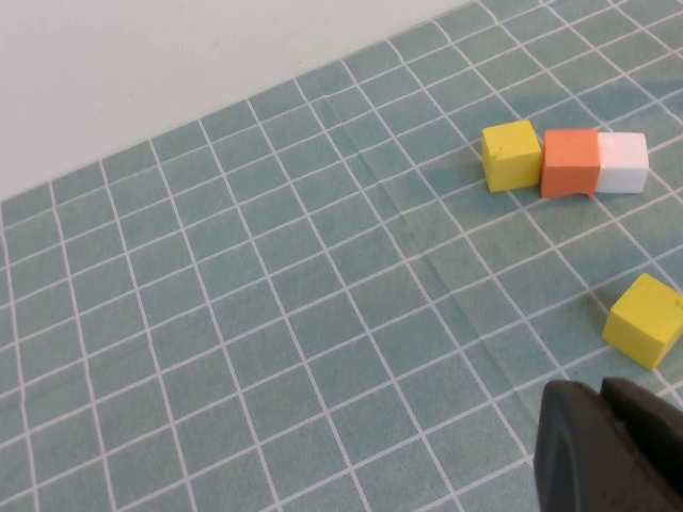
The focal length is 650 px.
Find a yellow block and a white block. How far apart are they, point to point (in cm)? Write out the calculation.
Yellow block: at (644, 325), depth ≈ 38.6 cm
White block: at (624, 164), depth ≈ 47.2 cm
Offset in the image plane ≈ 11.1 cm
Depth offset = 47.2 − 38.6 = 8.6 cm
Straight-line distance = √(offset in the image plane² + depth offset²) = √(11.1² + 8.6²) = 14.0 cm
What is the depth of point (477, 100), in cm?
58.8
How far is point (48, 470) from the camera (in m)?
0.441
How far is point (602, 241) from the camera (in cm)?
47.2
